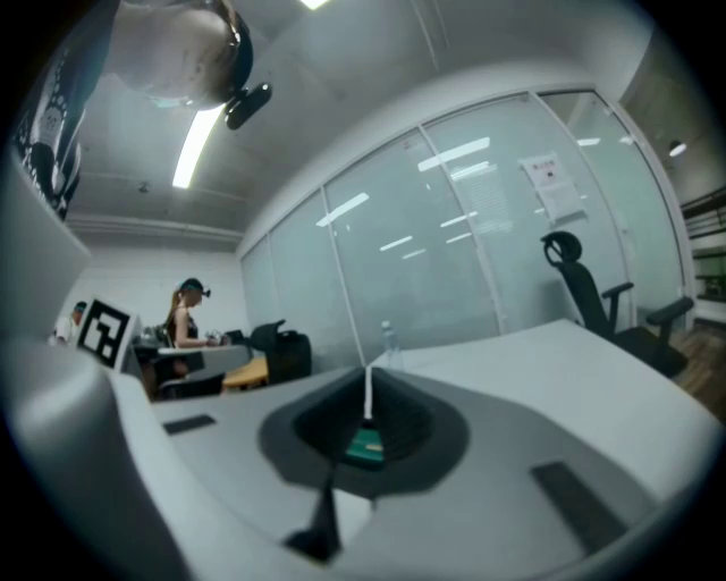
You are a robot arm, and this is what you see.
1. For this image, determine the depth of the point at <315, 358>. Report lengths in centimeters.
Depth: 170.5 centimeters.
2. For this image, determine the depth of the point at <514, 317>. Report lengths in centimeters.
Depth: 84.1 centimeters.
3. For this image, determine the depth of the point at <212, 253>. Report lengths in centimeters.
Depth: 241.7 centimeters.
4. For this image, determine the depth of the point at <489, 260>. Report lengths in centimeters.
Depth: 91.8 centimeters.
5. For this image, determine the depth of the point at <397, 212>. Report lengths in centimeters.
Depth: 122.0 centimeters.
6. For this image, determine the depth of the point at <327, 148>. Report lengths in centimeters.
Depth: 159.5 centimeters.
